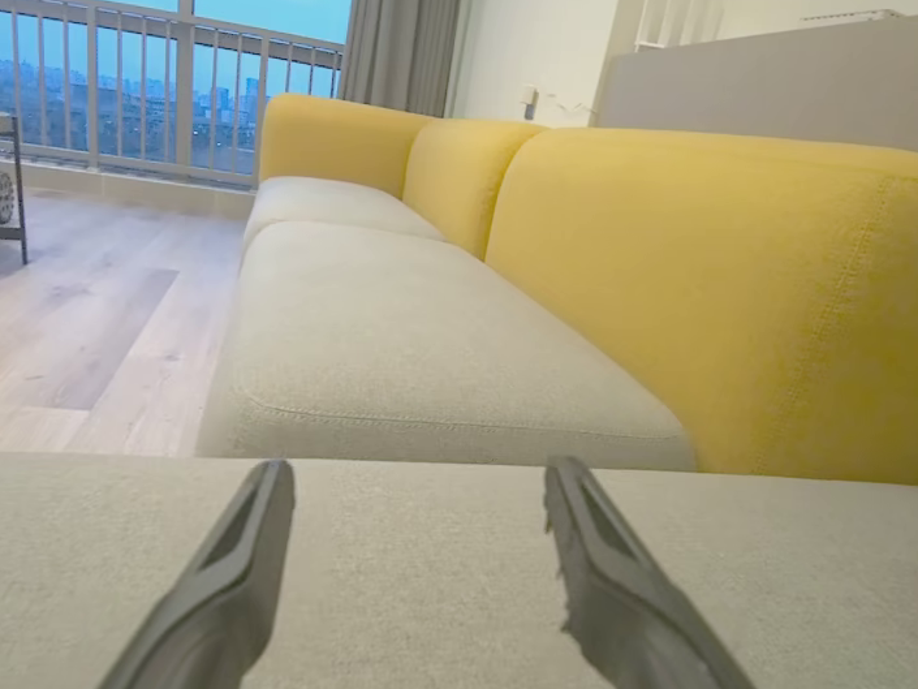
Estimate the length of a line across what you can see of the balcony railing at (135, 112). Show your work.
Real size ~ 85.5 cm
Edges: (126, 169), (152, 9)
Size in the image = sqrt((152 - 126)**2 + (169 - 9)**2) = 162 px
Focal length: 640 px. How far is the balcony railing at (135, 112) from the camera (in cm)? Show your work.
Depth = focal length * real size / size in the image = 640 * 85.5 / 162 = 337.8 cm
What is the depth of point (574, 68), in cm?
197.2
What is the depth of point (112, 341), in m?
1.624
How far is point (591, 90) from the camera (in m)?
1.857
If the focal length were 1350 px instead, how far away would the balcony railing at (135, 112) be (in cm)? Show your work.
Depth = focal length * real size / size in the image = 1350 * 85.5 / 162 = 712.5 cm
